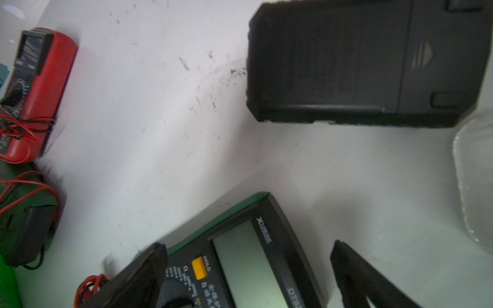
to get centred horizontally in the frame, the red multimeter at 47,50 needs to go right.
To line the black case at 375,62 up with the gripper, the robot's other arm would have to move it in this image to the left.
the red multimeter at 47,50 is the destination; in depth from the camera, the black case at 375,62 goes farther
